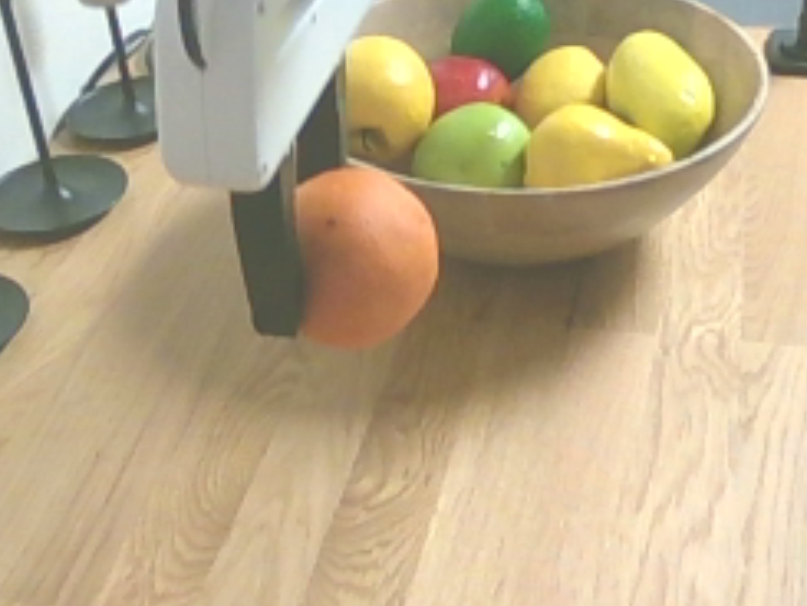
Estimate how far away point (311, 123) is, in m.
0.56
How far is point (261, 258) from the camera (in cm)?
51.6
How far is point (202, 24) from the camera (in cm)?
40.8
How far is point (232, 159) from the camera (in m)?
0.43
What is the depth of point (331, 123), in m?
0.56
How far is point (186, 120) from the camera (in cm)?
42.4
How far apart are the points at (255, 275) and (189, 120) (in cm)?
11.7
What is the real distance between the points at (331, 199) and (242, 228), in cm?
7.8
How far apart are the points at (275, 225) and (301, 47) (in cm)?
7.6
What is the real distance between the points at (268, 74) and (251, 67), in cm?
1.7
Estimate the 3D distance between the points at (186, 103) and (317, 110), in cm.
14.3
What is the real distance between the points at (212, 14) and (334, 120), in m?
0.16
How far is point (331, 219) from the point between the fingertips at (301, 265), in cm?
3.0
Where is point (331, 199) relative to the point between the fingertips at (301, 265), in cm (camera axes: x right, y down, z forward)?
1.2, -2.8, 1.6
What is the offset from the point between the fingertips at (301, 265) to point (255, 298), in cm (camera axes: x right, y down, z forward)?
-1.5, 1.0, -3.4
